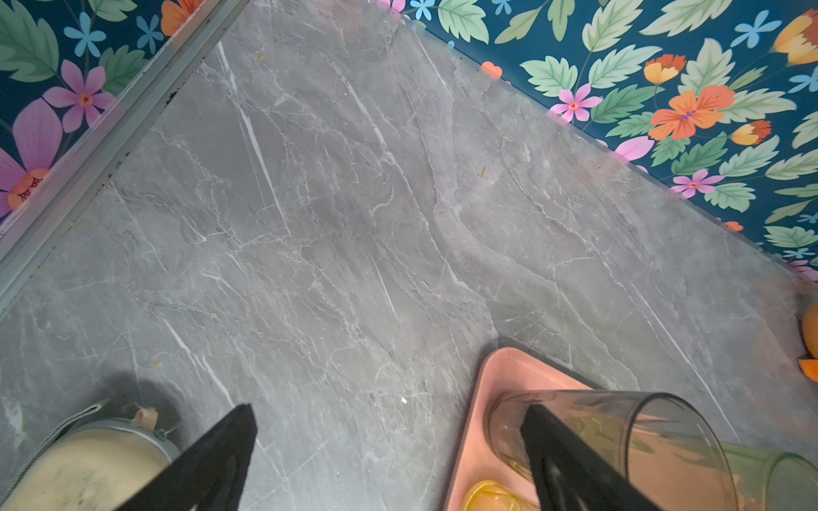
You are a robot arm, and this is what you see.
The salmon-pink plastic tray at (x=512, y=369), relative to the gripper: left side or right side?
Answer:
right
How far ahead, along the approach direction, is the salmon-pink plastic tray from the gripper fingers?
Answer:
14.9cm
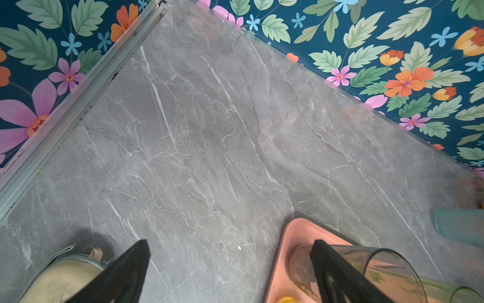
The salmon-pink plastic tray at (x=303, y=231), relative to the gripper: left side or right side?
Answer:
right
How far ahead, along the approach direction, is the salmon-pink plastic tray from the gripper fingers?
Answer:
14.6cm
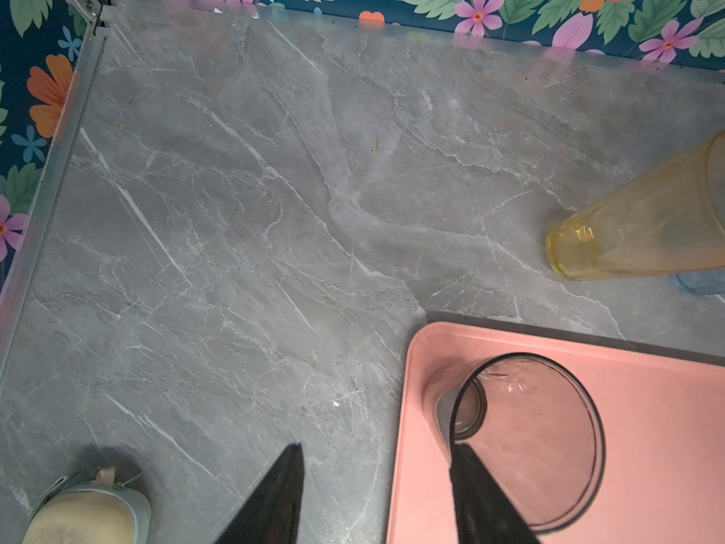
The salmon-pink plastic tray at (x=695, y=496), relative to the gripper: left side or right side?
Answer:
right
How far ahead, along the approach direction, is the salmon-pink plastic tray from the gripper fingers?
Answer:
11.6cm
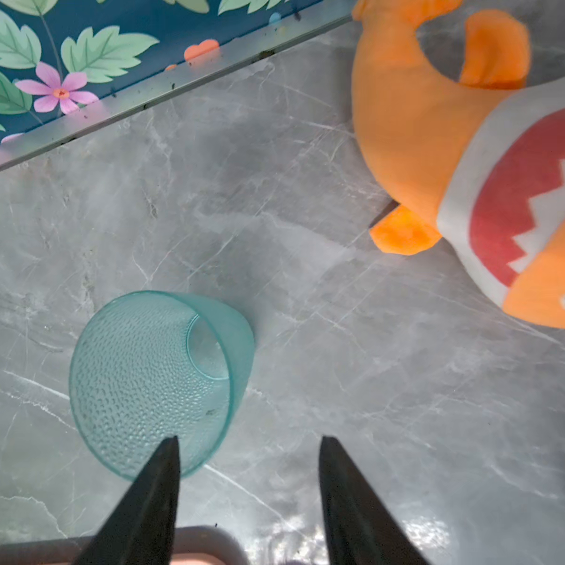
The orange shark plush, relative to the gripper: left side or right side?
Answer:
right
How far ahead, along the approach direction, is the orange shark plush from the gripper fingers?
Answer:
8.6cm
